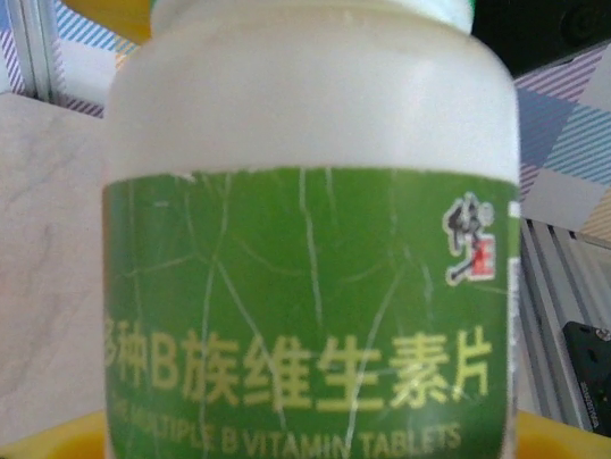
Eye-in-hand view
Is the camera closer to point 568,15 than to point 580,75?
Yes.

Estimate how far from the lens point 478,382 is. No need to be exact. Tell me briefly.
It's about 0.05 m away.

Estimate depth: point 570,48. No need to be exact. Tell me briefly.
That's 0.08 m.

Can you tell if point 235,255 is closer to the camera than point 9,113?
Yes.

